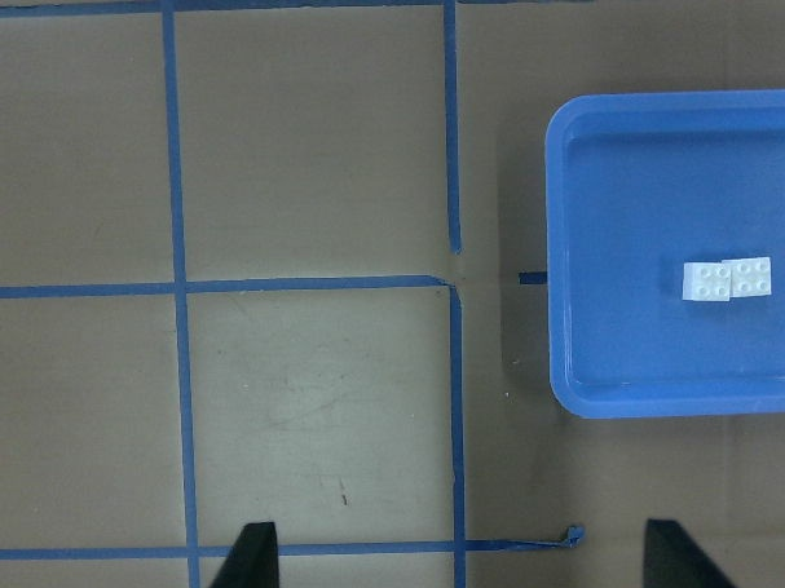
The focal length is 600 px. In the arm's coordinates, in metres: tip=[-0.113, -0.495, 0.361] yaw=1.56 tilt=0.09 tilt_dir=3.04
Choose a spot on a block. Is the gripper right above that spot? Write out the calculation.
Block: pixel (705, 281)
Where the gripper would land: (431, 368)
Error right in the picture ~ 0.231 m
Error up in the picture ~ 0.074 m
Picture right, in the arm's axes = (cos(yaw), sin(yaw)) = (cos(1.56), sin(1.56)) = (0.011, 1.000)
Picture up, in the arm's axes = (-sin(yaw), cos(yaw)) = (-1.000, 0.011)
Move = error right * picture right + error up * picture up = 0.231 * (0.011, 1.000) + 0.074 * (-1.000, 0.011) = (-0.071, 0.232) m
Target = tip + move = (-0.113, -0.495) + (-0.071, 0.232) = (-0.184, -0.263) m
Length of the move = sqrt((-0.071)**2 + 0.232**2) = 0.243 m
Lined up (within 0.02 m)? 0.243 >= 0.02, so no
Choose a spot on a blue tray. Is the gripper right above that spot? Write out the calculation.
Blue tray: pixel (665, 180)
Where the gripper would land: (431, 368)
Error right in the picture ~ 0.204 m
Error up in the picture ~ 0.161 m
Picture right, in the arm's axes = (cos(yaw), sin(yaw)) = (cos(1.56), sin(1.56)) = (0.011, 1.000)
Picture up, in the arm's axes = (-sin(yaw), cos(yaw)) = (-1.000, 0.011)
Move = error right * picture right + error up * picture up = 0.204 * (0.011, 1.000) + 0.161 * (-1.000, 0.011) = (-0.159, 0.206) m
Target = tip + move = (-0.113, -0.495) + (-0.159, 0.206) = (-0.272, -0.289) m
Length of the move = sqrt((-0.159)**2 + 0.206**2) = 0.260 m
Lined up (within 0.02 m)? 0.260 >= 0.02, so no
